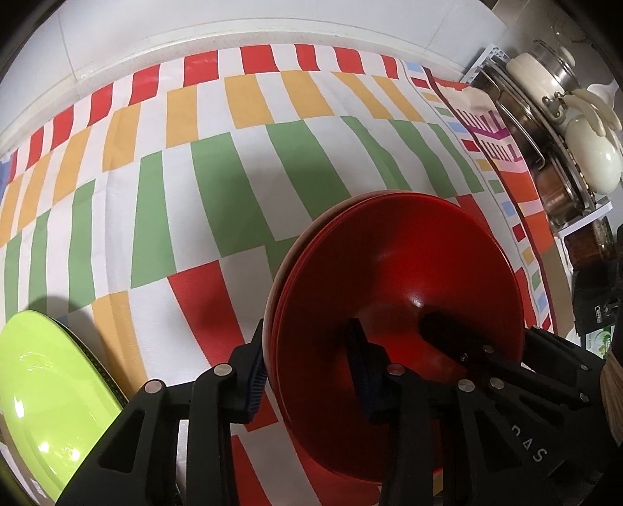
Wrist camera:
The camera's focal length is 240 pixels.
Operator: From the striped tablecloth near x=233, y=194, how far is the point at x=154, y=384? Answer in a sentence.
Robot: The direct distance between the striped tablecloth near x=233, y=194 and the point at x=154, y=384 works out to 13.7cm.
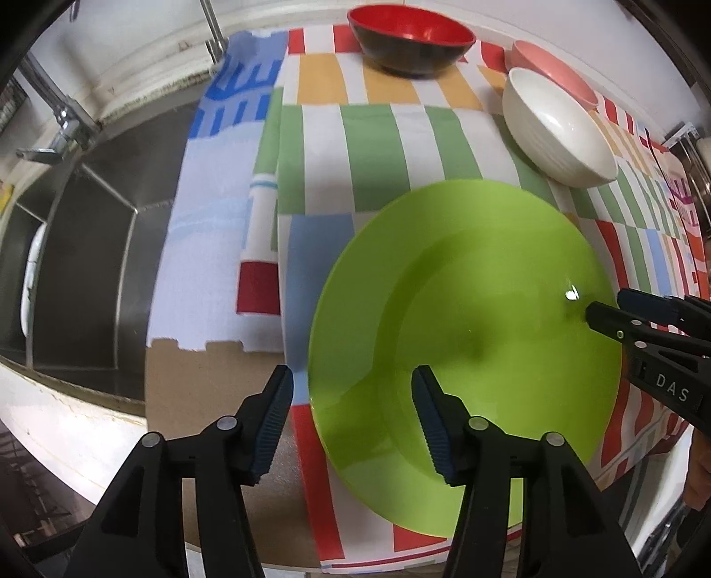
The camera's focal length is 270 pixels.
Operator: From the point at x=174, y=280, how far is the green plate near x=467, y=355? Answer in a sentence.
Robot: The direct distance between the point at x=174, y=280 and the green plate near x=467, y=355 works out to 19.7cm.
